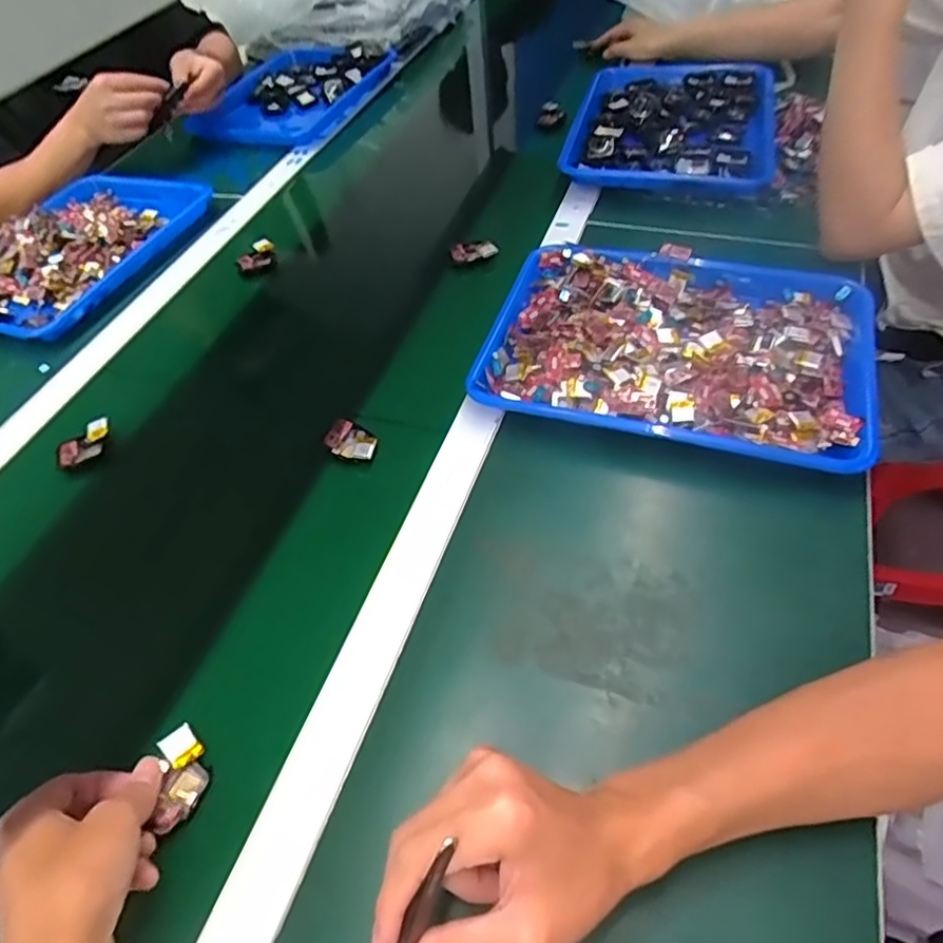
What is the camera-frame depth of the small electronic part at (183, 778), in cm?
40.4
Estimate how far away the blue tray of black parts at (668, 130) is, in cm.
88.6
